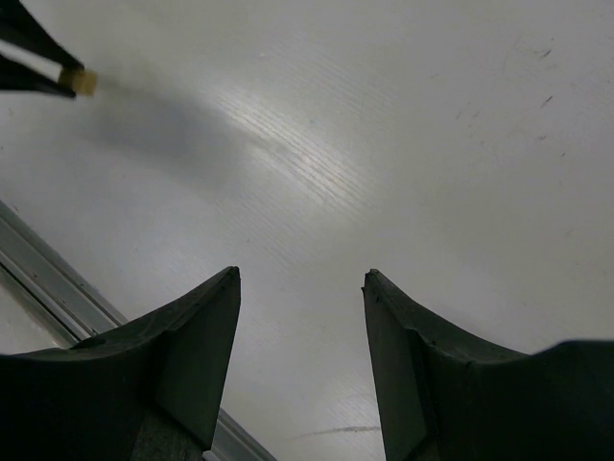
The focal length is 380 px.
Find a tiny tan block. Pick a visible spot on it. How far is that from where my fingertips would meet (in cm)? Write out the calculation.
Where the fingertips would meet: at (300, 276), depth ~ 14.9 cm
Tiny tan block: at (82, 81), depth ~ 33.4 cm
Ahead = object depth - fingertip depth = 33.4 - 14.9 = 18.5 cm
Right of the fingertips ~ -20.4 cm
Down from the fingertips ~ -15.1 cm
Total distance = sqrt(ahead**2 + right**2 + down**2) = sqrt(18.5**2 + (-20.4)**2 + (-15.1)**2) = 31.4 cm
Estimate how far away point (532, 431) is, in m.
0.040
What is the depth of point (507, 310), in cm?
28.7
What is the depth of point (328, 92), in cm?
32.4
